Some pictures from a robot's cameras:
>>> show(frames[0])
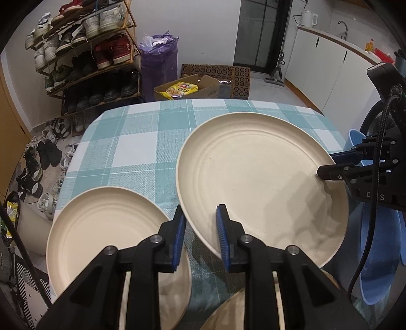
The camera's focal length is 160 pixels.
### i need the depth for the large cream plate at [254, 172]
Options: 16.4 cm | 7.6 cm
16.4 cm

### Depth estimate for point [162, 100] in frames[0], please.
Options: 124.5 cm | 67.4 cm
67.4 cm

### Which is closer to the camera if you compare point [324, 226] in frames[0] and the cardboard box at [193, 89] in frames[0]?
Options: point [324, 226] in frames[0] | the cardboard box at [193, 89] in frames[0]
point [324, 226] in frames[0]

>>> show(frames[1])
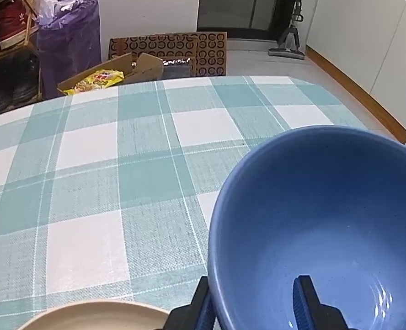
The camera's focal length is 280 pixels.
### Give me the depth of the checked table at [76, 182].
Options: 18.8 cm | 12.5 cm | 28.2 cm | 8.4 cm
28.2 cm

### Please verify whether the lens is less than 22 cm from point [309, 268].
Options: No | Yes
Yes

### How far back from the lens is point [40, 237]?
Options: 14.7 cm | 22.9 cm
22.9 cm

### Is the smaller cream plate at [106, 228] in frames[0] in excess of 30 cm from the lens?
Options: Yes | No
No

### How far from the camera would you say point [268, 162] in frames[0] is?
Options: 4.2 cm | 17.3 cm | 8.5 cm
17.3 cm

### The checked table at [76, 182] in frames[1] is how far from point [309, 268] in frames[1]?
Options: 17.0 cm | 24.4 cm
24.4 cm

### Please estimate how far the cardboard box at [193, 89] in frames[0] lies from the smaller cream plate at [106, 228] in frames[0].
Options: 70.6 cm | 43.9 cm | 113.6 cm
70.6 cm

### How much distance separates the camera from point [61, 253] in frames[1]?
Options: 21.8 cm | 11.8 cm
21.8 cm

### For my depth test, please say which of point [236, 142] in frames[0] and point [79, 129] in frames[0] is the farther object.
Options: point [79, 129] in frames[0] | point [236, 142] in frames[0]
point [79, 129] in frames[0]

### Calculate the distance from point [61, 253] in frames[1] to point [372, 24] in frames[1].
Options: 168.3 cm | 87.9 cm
168.3 cm

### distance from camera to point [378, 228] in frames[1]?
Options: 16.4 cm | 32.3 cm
16.4 cm

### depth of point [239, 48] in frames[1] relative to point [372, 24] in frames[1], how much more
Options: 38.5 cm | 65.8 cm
65.8 cm

